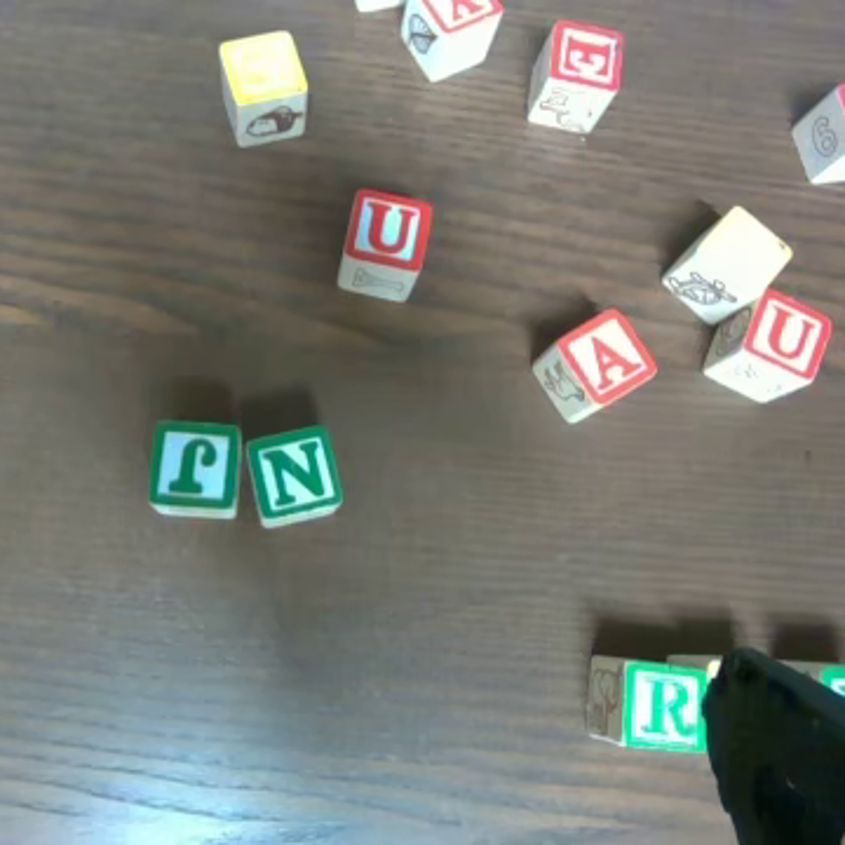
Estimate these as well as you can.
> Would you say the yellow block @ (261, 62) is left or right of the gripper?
Left, I think.
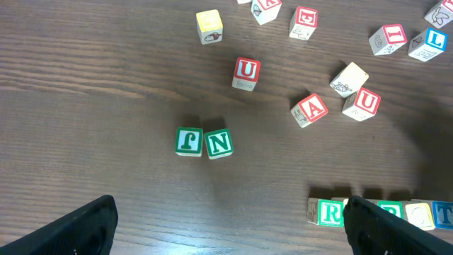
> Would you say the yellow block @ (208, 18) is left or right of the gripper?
Left, I think.
